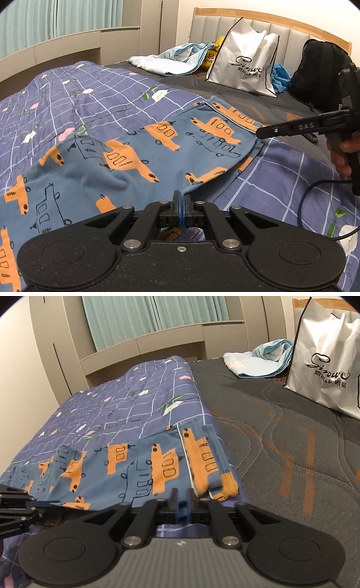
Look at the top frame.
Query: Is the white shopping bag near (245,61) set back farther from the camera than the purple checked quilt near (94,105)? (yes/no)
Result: Yes.
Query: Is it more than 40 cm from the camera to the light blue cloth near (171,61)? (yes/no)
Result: Yes.
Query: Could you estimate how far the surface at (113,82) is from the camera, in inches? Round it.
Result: 19 in.
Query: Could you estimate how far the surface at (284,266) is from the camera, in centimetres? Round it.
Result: 4 cm.
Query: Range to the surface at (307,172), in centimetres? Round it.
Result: 22 cm.
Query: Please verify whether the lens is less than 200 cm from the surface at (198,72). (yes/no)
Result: Yes.
